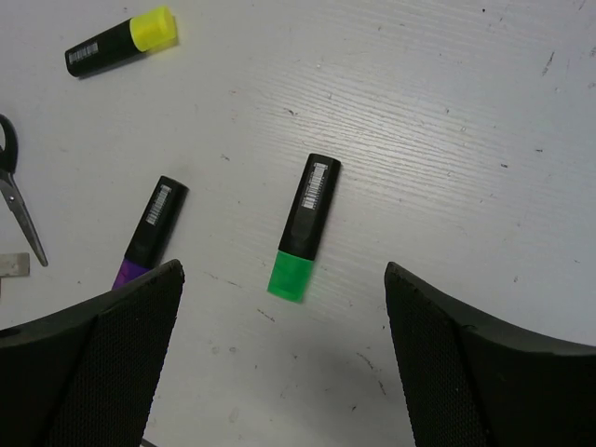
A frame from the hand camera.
if the hand moves 20 centimeters straight ahead, does it still fall short of the green highlighter No
fingertips to the scissors under 20 centimeters? No
What's the lateral misalignment of the green highlighter relative to the jaws in centimetres? Right: 0.7 centimeters
